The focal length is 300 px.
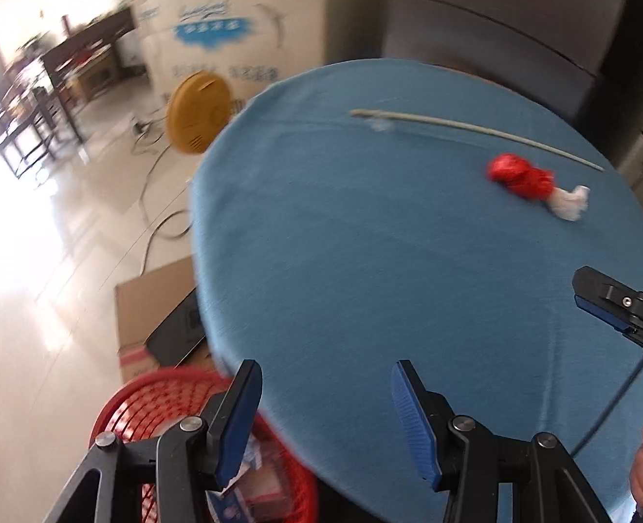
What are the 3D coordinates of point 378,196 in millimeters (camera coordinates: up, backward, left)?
(66, -296, -57)

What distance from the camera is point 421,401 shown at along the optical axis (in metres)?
0.083

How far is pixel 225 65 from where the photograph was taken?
1.015 meters

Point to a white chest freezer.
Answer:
(238, 29)

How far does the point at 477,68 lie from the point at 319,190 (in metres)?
0.687

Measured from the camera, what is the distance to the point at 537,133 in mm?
430

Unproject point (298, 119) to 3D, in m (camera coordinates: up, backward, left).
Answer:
(0.193, -0.373, 0.031)

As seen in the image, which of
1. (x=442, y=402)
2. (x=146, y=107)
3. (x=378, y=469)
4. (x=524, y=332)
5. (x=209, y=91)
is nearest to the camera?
(x=442, y=402)

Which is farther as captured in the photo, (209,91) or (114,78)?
(114,78)

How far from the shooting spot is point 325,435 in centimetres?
18.0

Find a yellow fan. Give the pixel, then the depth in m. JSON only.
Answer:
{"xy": [199, 114], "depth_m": 0.913}

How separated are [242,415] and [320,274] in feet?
0.557

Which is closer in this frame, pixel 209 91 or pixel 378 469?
pixel 378 469

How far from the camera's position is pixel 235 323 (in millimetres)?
224

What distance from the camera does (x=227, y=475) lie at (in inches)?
2.39

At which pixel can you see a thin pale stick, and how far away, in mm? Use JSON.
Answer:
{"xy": [486, 131], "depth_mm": 393}

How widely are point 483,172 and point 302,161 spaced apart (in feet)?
0.748

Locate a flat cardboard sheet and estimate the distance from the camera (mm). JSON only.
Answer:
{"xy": [150, 307], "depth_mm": 409}

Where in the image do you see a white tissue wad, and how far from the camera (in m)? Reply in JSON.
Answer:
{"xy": [570, 202], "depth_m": 0.276}

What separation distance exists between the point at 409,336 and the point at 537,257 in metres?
0.186

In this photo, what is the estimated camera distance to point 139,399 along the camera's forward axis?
237mm

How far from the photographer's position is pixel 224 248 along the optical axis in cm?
26.0

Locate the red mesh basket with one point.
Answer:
(140, 399)
